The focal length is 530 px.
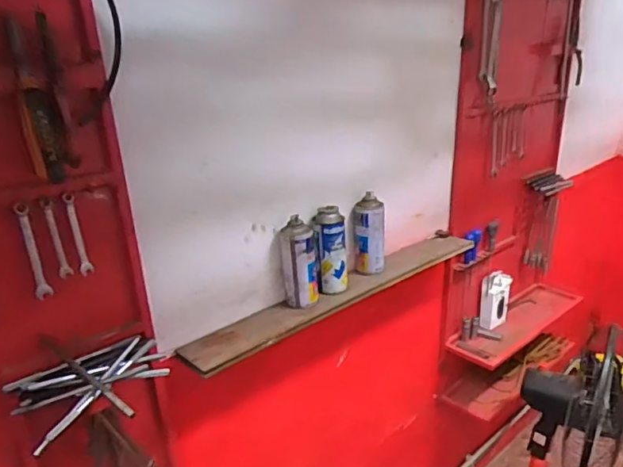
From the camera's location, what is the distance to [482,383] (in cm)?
163.9

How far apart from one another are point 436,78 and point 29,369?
1014mm

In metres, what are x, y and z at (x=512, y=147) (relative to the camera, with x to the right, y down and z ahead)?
(0.561, -0.239, 1.453)

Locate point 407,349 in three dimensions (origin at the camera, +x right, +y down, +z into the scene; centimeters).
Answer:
(26.0, 31.4, 140.4)

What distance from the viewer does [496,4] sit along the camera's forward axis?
1.217m

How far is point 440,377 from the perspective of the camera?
1.595 m

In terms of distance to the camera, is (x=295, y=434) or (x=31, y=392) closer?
(x=31, y=392)

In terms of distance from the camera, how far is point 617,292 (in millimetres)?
2138

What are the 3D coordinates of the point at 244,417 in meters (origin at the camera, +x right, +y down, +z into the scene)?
(-0.134, 0.372, 1.055)

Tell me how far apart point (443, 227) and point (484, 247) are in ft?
0.625

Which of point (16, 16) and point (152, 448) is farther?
point (152, 448)

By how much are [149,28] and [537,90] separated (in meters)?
1.156

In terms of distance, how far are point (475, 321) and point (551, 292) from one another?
394 millimetres

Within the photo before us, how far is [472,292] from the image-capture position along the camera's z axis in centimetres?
153.4

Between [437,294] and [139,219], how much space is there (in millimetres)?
892

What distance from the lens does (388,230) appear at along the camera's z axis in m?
1.283

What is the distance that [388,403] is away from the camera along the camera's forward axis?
140.8cm

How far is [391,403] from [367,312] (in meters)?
0.348

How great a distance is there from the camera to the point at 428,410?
61.33 inches

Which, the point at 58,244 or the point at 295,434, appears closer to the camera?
the point at 58,244

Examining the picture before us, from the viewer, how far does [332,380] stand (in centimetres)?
122.1

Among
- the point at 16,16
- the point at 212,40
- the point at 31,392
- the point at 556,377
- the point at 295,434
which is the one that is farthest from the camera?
the point at 556,377

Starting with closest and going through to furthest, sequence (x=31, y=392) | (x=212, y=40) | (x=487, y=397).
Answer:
1. (x=31, y=392)
2. (x=212, y=40)
3. (x=487, y=397)
